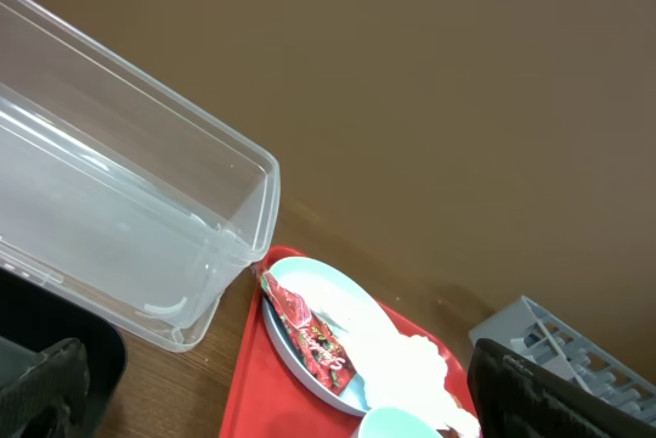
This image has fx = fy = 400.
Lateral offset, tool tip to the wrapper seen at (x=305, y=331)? 2.2 cm to the right
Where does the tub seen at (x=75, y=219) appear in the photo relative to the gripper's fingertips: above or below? above
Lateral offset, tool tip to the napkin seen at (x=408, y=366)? 12.0 cm to the right
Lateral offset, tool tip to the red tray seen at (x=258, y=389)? 1.7 cm to the left
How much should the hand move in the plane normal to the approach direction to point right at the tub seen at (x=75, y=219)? 12.8 cm to the left, then 3.5 cm down
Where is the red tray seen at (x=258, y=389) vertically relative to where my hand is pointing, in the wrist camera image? 18.0 cm down
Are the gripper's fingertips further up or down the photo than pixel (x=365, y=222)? down
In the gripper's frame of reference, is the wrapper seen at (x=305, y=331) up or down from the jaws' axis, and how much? 17.5 cm down
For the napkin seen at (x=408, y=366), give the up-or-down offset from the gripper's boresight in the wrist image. 21.3 cm down
